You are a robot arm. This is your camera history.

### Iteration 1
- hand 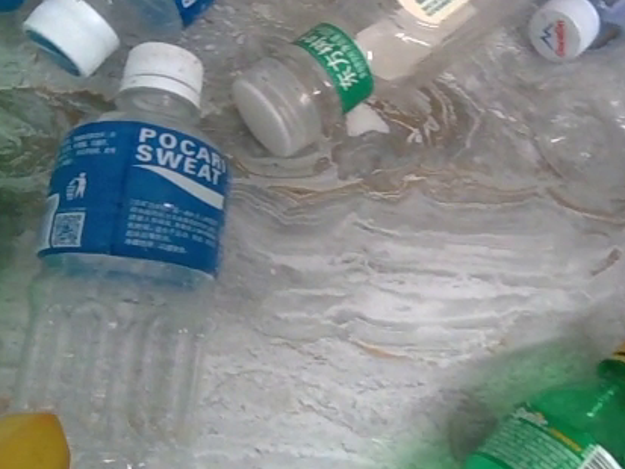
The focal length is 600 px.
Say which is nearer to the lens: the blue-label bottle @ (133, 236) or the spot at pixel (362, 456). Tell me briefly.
The blue-label bottle @ (133, 236) is nearer the lens.
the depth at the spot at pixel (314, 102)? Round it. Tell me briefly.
Its depth is about 0.24 m.
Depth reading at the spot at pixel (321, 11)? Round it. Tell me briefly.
Somewhere near 0.30 m.

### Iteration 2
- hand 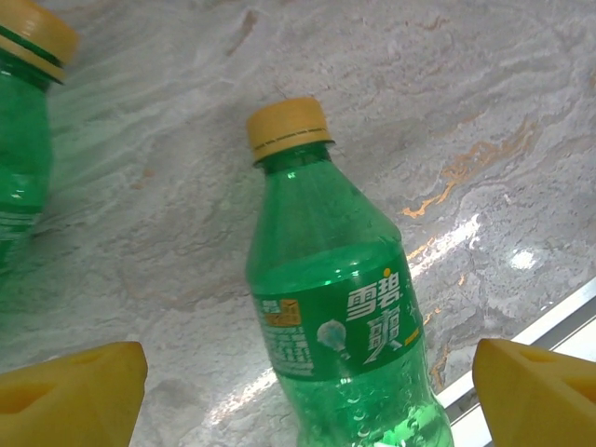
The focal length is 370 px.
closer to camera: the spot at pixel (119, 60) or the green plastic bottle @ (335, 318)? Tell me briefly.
The green plastic bottle @ (335, 318) is the nearer one.
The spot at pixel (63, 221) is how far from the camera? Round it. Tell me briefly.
Looks like 0.17 m.

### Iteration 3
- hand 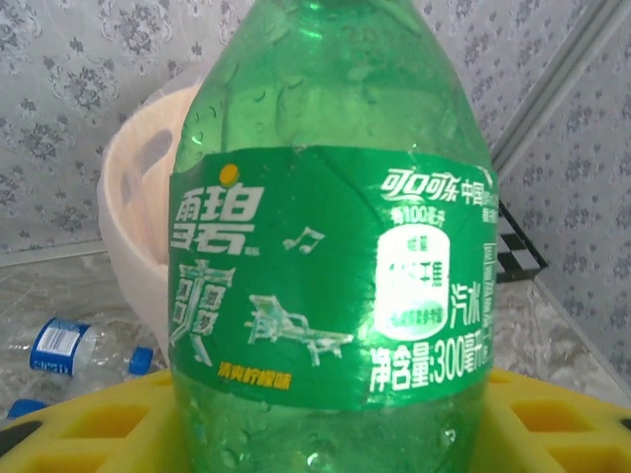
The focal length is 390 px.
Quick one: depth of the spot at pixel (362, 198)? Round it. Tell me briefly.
0.06 m or so.
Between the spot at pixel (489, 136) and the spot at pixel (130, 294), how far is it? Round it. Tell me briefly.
Estimated: 0.73 m.
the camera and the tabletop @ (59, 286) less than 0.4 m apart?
Nope

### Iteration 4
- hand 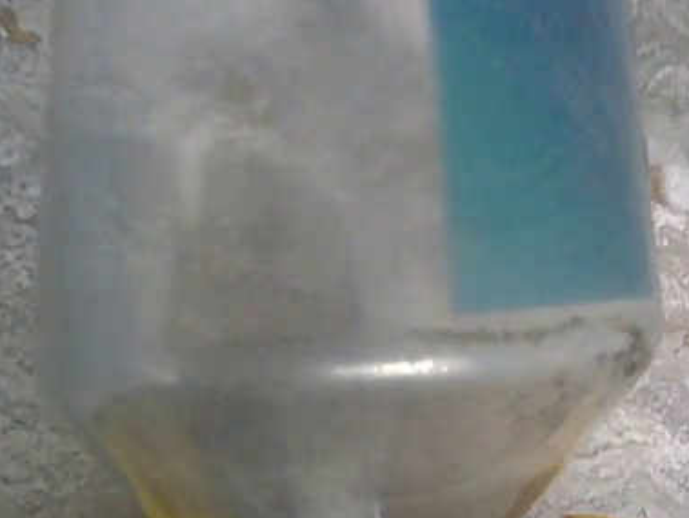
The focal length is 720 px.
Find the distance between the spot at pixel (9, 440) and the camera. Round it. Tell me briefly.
About 0.09 m.

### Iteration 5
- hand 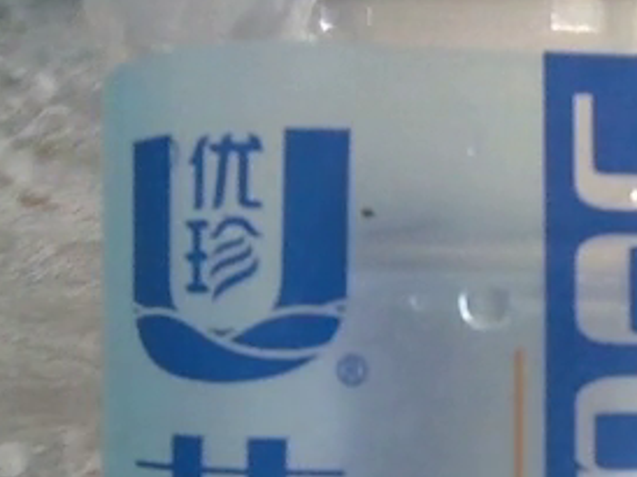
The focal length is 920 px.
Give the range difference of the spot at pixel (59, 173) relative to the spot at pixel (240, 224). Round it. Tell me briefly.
My estimate is 0.26 m.
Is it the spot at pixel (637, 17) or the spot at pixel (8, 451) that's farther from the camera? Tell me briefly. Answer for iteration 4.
The farther one is the spot at pixel (637, 17).
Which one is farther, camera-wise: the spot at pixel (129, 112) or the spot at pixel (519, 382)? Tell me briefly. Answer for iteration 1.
Looks like the spot at pixel (519, 382).
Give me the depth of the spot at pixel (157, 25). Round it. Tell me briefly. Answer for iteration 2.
0.16 m or so.
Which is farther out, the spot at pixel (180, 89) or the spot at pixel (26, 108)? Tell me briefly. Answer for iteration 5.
Probably the spot at pixel (26, 108).
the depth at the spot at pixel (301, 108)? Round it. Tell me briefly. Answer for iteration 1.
Estimated at 0.24 m.
